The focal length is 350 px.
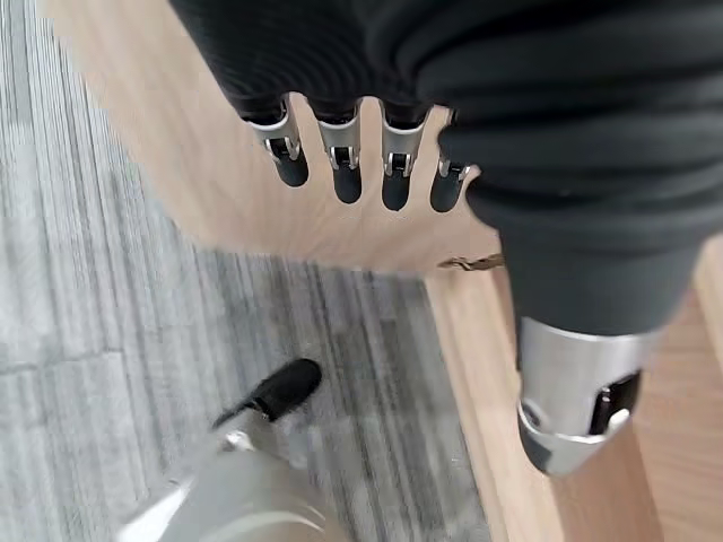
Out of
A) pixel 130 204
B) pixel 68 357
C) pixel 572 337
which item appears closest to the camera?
pixel 572 337

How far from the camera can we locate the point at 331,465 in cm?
59.4

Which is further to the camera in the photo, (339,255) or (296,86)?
(339,255)

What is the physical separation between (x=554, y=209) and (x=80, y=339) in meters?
0.65

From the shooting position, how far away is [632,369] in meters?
0.07

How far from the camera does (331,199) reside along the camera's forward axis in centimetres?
38.3

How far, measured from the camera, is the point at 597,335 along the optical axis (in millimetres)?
69

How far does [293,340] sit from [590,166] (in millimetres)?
587

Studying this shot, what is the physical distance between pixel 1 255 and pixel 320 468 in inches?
22.42

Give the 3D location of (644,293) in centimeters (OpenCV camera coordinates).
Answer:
(4.9, 0.0, 6.3)

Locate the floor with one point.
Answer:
(101, 338)

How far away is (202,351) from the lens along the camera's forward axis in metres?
0.56

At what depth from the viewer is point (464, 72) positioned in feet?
0.18

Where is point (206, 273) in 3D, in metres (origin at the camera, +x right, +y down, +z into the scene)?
(-0.268, -0.029, 0.583)

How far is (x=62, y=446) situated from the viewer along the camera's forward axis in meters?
0.49

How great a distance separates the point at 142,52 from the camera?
0.689 ft

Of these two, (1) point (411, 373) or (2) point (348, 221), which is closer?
(2) point (348, 221)

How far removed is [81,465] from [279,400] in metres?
0.28
